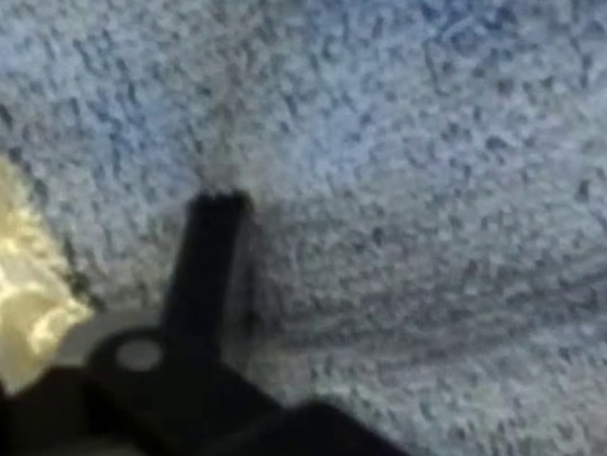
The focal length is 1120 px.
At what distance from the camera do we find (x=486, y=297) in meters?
0.16

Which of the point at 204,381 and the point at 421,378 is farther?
the point at 421,378

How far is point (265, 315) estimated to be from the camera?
0.543 ft

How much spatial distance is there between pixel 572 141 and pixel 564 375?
0.04 m

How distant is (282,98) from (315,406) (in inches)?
2.39

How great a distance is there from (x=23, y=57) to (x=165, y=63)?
19 millimetres

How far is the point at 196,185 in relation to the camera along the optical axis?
159 mm

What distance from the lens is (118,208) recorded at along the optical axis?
0.530ft

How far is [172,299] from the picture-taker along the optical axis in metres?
0.13

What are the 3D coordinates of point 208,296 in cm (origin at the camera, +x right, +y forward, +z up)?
(-1.1, 13.1, -0.8)

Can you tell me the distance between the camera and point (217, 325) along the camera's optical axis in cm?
12.8

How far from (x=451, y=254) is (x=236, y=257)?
0.04 metres

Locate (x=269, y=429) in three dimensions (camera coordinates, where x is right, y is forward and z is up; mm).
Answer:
(-3, 98, -17)

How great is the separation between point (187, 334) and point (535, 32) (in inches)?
2.38

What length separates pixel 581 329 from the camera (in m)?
0.16

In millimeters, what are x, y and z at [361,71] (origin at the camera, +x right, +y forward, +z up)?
(8, 149, 21)

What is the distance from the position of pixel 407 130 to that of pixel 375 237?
0.02 metres

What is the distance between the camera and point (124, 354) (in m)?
0.12

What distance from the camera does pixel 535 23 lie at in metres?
0.14

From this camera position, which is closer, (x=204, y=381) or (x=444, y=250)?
(x=204, y=381)
